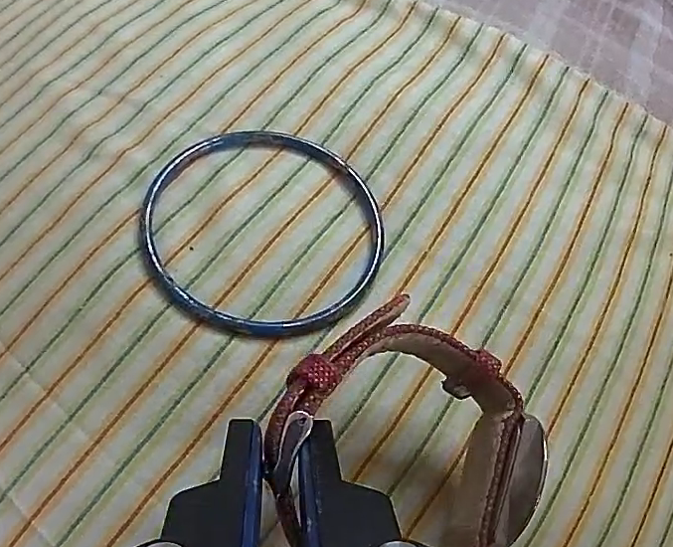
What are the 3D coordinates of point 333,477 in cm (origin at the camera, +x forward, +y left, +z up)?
(9.8, 0.0, -3.4)

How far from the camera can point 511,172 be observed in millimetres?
193

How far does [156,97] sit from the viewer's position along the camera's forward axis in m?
0.193

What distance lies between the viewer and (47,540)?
122 millimetres

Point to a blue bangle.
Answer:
(262, 247)

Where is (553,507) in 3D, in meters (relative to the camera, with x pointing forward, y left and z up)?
(0.141, -0.056, -0.059)

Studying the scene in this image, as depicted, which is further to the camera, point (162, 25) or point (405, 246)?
point (162, 25)

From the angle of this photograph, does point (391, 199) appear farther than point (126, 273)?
Yes

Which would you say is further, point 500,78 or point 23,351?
point 500,78

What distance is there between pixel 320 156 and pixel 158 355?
80 mm

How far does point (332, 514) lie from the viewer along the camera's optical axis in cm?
8.8

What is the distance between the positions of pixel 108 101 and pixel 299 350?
108 mm

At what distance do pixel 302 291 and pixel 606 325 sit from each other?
0.295ft

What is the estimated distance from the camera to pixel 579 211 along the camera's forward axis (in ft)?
0.618

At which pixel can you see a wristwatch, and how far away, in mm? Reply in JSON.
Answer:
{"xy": [491, 465], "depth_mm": 120}

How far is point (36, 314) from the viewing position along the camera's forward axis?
150 millimetres

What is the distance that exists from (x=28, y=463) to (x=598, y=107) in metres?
0.222

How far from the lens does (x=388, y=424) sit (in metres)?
0.148

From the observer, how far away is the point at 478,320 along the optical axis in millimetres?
166
